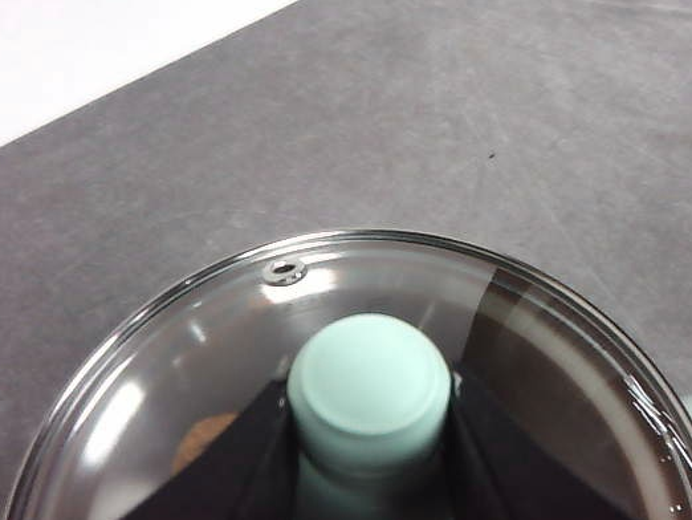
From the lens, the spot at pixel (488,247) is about 38.3 centimetres away.
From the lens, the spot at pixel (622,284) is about 36.2 centimetres away.
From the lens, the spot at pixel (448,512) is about 11.2 centimetres away.
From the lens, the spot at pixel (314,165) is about 44.0 centimetres away.
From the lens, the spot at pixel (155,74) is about 52.5 centimetres away.
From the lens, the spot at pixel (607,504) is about 7.3 centimetres away.
